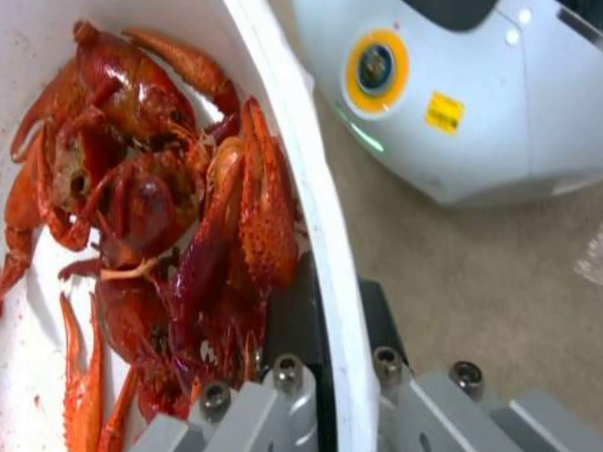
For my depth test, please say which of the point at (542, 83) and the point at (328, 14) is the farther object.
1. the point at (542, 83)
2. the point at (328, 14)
2
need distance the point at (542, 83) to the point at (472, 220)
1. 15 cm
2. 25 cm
2
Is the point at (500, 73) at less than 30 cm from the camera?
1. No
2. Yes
1
